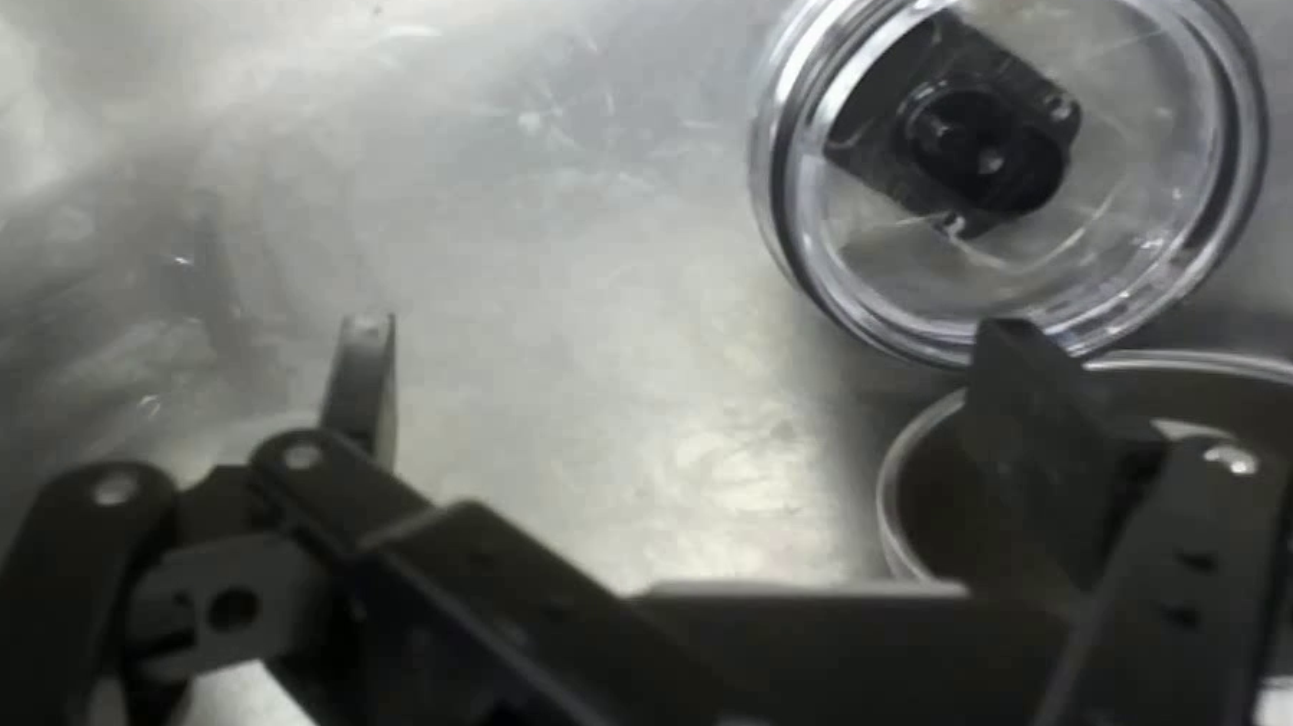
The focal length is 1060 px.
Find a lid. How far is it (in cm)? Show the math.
Location: (1007, 138)
Edges: (751, 160), (1263, 112)
Size in pixels = sqrt((1263 - 751)^2 + (160 - 112)^2) = 514 px
Physical size ≈ 9.1 cm
Depth = focal length * physical size / size in pixels = 1060 * 9.1 / 514 = 18.8 cm
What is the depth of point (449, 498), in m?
0.24
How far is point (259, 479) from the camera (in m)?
0.11
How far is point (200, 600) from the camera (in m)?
0.11
